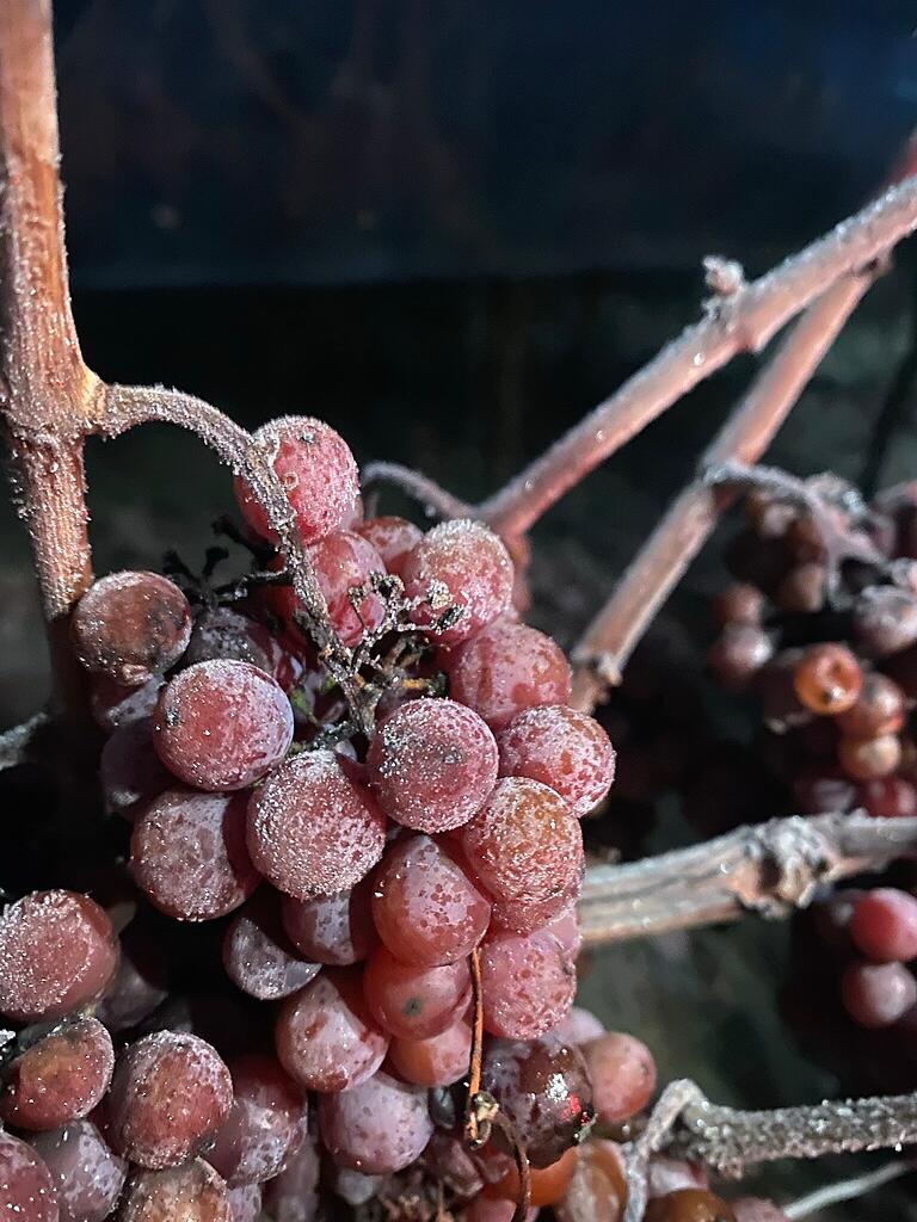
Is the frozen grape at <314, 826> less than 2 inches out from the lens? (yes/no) no
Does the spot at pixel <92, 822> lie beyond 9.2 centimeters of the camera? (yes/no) yes
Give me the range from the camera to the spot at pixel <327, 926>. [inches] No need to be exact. 5 inches
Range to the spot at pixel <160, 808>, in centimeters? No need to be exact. 14 centimeters
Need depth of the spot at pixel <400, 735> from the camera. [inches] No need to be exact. 5 inches
